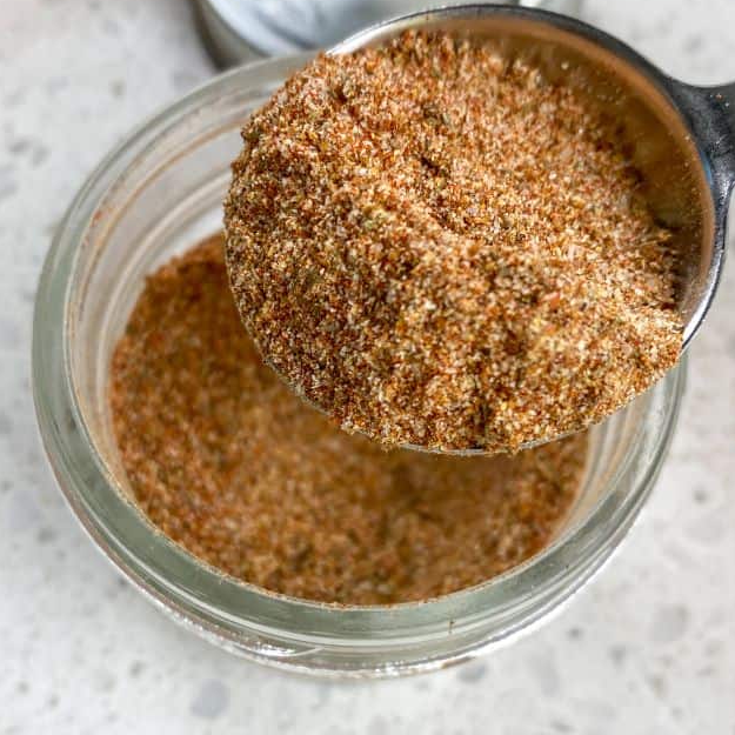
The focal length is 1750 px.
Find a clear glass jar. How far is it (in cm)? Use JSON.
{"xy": [94, 480], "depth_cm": 18.5}
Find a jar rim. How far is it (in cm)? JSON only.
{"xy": [225, 590], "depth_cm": 17.9}
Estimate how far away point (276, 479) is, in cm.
20.7
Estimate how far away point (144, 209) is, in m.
0.212
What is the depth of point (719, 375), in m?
0.226
